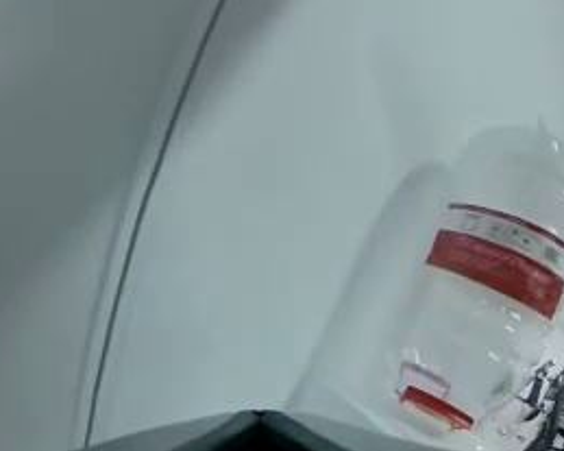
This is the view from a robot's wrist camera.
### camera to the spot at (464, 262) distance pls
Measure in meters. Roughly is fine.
Estimated at 0.40 meters.

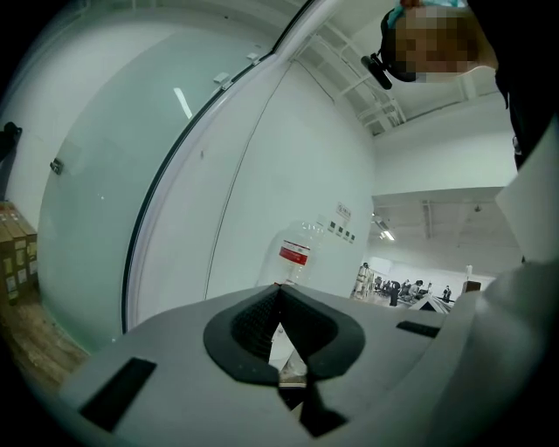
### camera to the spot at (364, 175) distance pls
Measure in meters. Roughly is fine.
Estimated at 1.44 meters.

